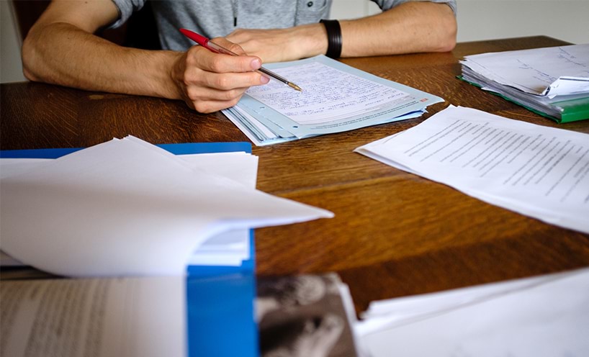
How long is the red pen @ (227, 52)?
14.4 cm

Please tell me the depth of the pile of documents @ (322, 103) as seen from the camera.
65.1 cm

